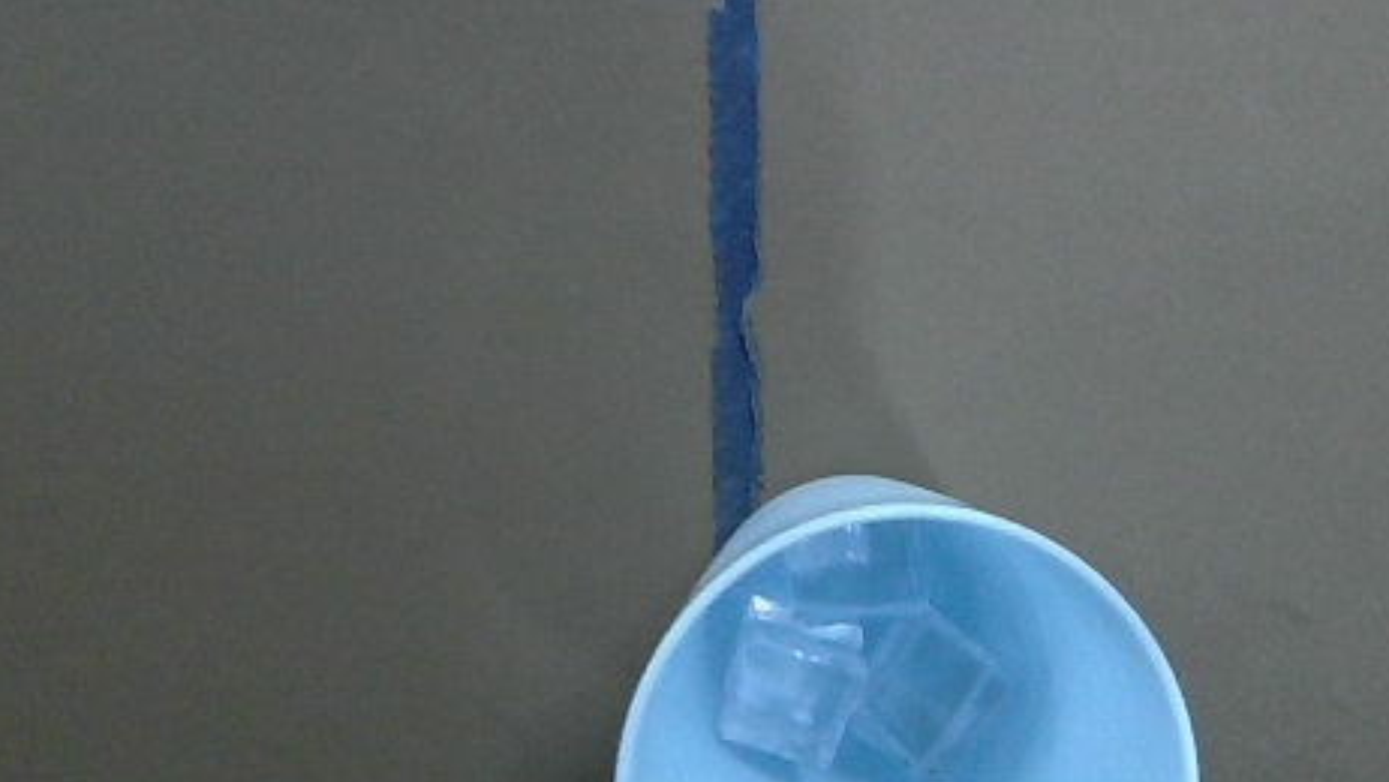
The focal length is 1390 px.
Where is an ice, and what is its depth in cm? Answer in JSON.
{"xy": [795, 684], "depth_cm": 25.2}
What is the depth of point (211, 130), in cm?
25.9
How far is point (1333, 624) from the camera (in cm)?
26.7
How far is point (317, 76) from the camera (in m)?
0.260
